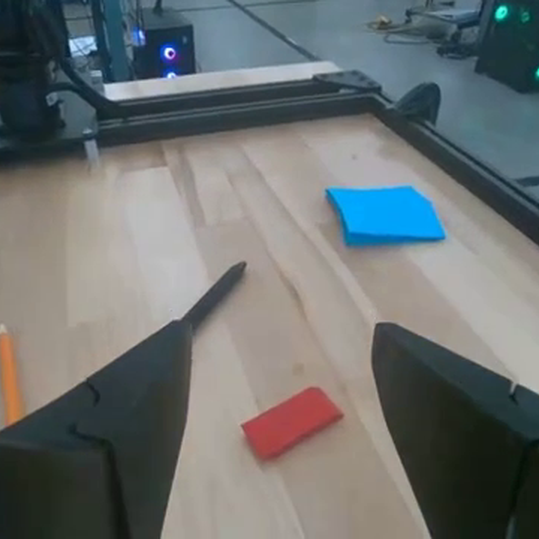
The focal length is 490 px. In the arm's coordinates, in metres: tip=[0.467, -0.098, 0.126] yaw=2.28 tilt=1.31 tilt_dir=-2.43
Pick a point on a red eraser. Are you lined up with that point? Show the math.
Red eraser: pixel (289, 419)
Going straight down, the gripper lands: below the picture
Gap right in the picture ≈ 0.009 m
Gap up in the picture ≈ 0.074 m
Picture right, in the arm's axes = (cos(yaw), sin(yaw)) = (cos(2.28), sin(2.28)) = (-0.651, 0.759)
Picture up, in the arm's axes = (-sin(yaw), cos(yaw)) = (-0.759, -0.651)
Move = gap right × picture right + gap up × picture up = 0.009 × (-0.651, 0.759) + 0.074 × (-0.759, -0.651) = (-0.062, -0.041) m
Goal = tip + move = (0.467, -0.098) + (-0.062, -0.041) = (0.405, -0.139) m
Length of the move = √((-0.062)² + (-0.041)²) = 0.074 m
Lined up (within 0.02 m)? 0.074 ≥ 0.02, so no
